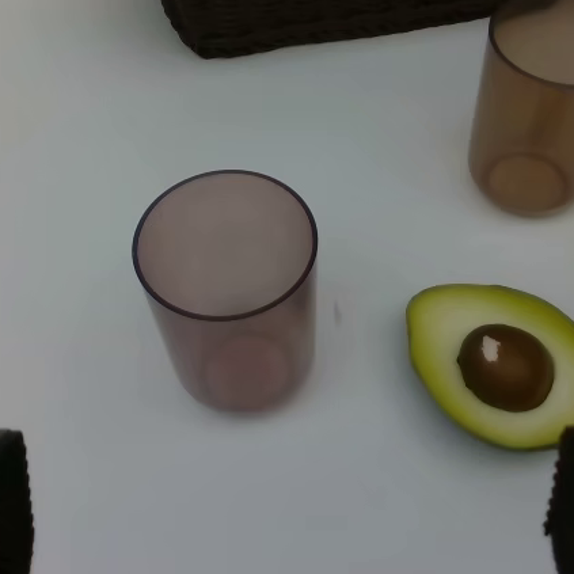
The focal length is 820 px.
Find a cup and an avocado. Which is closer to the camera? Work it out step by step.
Cup: pixel (224, 289), depth ≈ 39.5 cm
Avocado: pixel (508, 364), depth ≈ 34.0 cm
Compare the depths: 34.0 < 39.5
Closer to the camera: avocado
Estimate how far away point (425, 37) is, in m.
0.522
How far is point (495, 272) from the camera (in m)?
0.420
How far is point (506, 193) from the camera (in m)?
0.425
